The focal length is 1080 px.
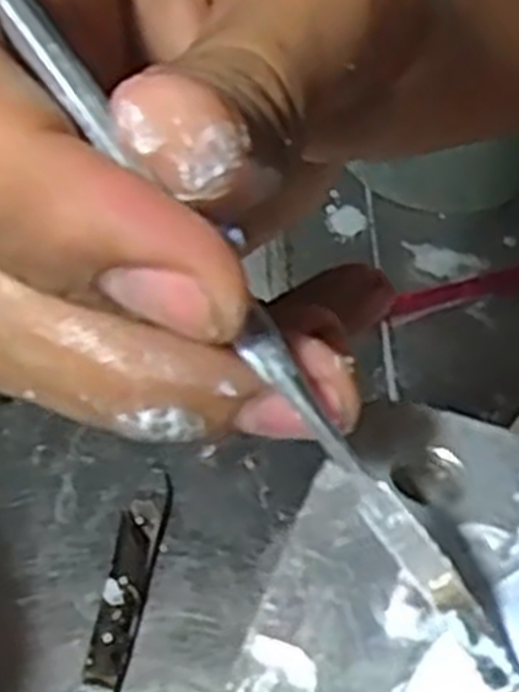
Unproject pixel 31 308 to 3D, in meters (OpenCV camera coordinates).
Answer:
(-0.027, -0.005, 0.129)

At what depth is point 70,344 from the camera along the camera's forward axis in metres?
0.129

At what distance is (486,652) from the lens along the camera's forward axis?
0.130 m

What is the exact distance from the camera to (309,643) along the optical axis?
0.441 feet

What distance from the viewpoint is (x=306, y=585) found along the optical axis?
14.1 cm

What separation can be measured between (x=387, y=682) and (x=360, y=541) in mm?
21

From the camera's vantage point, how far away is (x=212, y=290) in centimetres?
12.0

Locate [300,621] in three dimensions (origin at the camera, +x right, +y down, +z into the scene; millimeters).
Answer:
(5, 34, 137)

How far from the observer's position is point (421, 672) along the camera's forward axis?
0.436ft

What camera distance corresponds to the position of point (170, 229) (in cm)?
12.0

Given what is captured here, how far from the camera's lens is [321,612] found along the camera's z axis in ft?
0.453

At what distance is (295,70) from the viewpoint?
5.71 inches

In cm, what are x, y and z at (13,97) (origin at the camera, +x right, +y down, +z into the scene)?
(-2.8, -2.8, 12.1)
